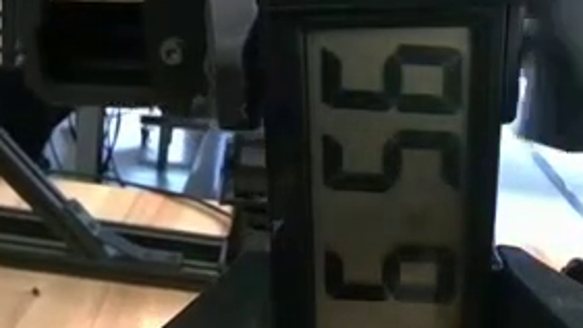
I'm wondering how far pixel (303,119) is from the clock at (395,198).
1.7 centimetres
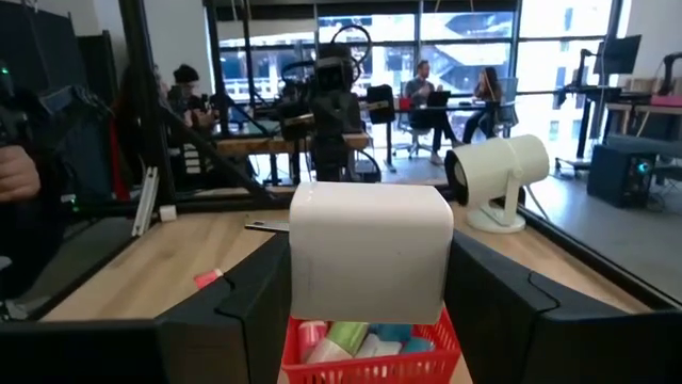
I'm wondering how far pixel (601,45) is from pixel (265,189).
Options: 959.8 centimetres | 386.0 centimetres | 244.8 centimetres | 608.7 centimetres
386.0 centimetres
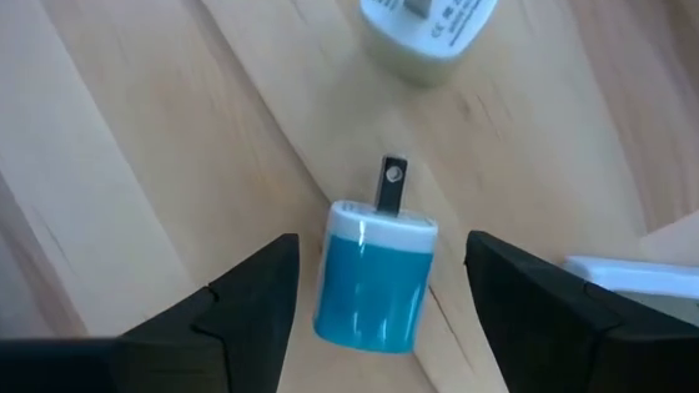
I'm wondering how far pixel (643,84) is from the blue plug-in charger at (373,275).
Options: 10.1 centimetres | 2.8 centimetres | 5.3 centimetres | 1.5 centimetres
10.1 centimetres
